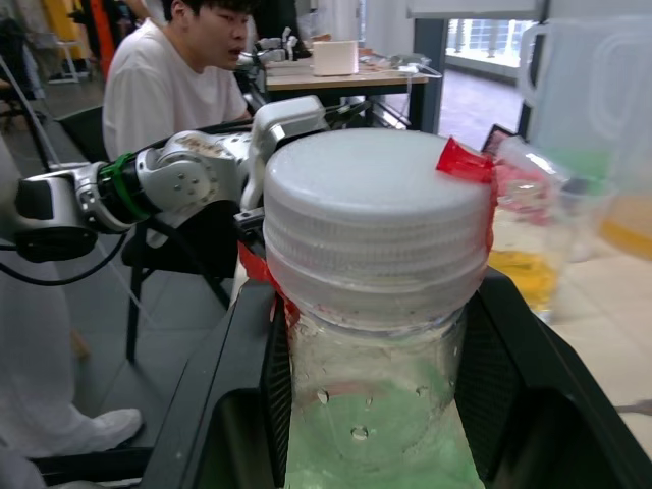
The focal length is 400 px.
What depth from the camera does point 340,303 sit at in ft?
0.207

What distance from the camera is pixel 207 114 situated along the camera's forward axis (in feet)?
3.203

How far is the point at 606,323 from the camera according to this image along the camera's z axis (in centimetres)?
40.1

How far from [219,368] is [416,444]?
0.161ft

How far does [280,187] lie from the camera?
0.206ft

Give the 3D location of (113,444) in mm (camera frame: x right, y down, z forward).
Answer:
(-585, 562, 1088)

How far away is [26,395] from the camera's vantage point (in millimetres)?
818

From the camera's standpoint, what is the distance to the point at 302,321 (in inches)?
2.82

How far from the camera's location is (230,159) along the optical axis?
0.327m

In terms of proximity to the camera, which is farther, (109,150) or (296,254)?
(109,150)

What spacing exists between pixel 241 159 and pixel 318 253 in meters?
0.281

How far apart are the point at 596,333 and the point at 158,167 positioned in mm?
438

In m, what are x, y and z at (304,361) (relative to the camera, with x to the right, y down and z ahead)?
(-0.004, 0.023, 0.078)

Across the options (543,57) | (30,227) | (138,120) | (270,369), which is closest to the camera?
(270,369)

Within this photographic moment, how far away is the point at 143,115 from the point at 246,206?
681 millimetres

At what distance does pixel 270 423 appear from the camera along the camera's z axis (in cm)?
6.2

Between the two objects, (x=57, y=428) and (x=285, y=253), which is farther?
(x=57, y=428)

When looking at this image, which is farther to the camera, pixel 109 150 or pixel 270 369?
pixel 109 150

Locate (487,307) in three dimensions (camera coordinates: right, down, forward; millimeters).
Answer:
(28, 12, 69)

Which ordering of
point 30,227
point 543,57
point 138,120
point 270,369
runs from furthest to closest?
point 138,120
point 543,57
point 30,227
point 270,369

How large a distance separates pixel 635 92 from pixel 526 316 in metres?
0.571

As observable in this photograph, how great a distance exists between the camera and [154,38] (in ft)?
2.859

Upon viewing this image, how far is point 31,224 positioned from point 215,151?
170 millimetres
